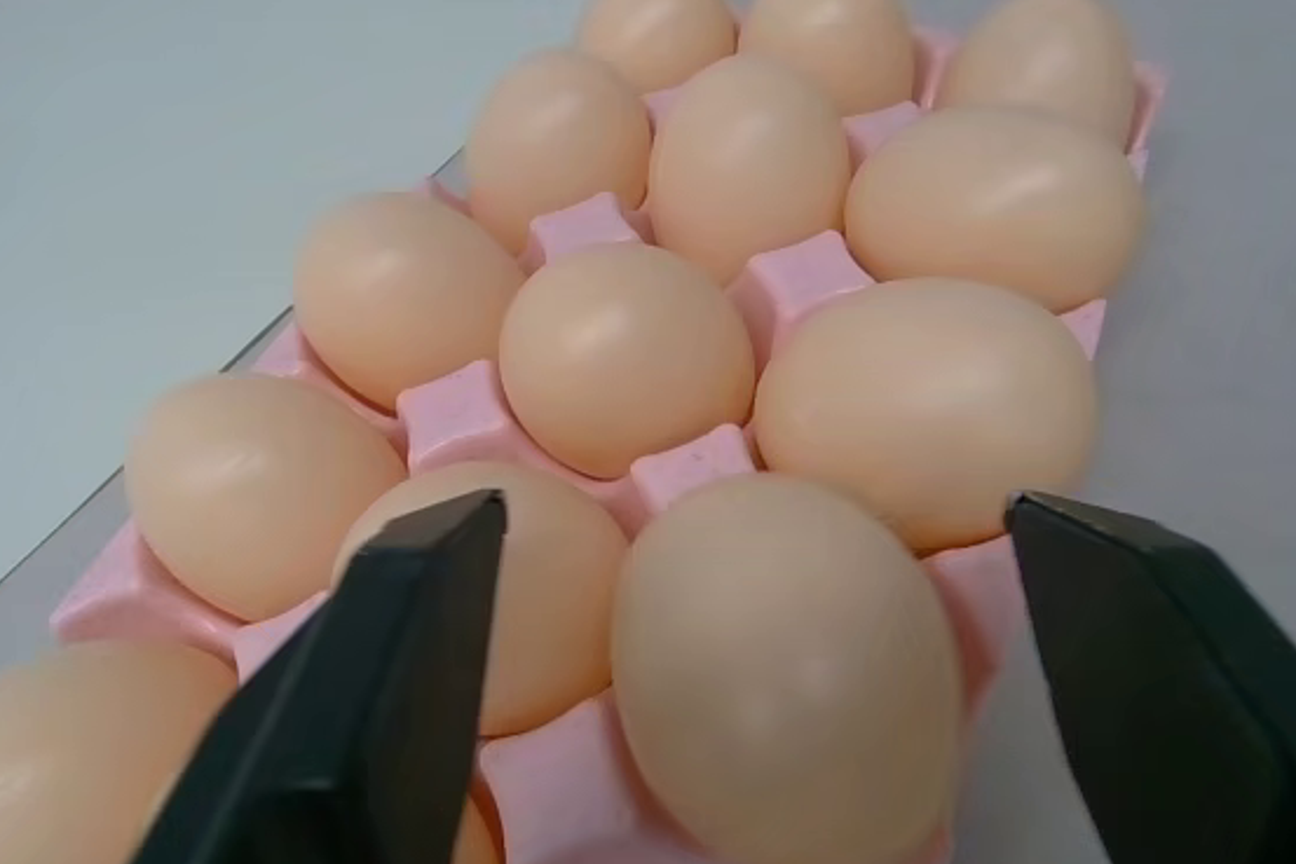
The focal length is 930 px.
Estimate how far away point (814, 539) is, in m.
0.109
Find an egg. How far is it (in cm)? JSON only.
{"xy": [786, 659], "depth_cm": 10.0}
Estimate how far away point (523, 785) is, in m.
0.115
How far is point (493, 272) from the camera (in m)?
0.166
